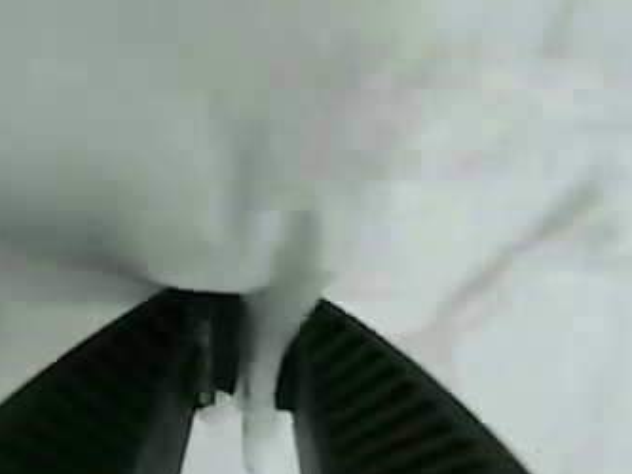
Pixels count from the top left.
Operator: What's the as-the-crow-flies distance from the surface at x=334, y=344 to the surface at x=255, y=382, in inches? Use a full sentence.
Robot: distance from the surface at x=334, y=344 to the surface at x=255, y=382 is roughly 0.8 inches
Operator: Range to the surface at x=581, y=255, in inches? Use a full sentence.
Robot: The surface at x=581, y=255 has a depth from the camera of 5.0 inches.
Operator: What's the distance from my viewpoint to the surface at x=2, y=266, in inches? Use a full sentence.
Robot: Measured from the camera, the surface at x=2, y=266 is 5.1 inches away.
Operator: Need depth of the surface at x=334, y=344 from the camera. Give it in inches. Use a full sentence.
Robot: From where the picture was taken, the surface at x=334, y=344 is about 4.6 inches away.
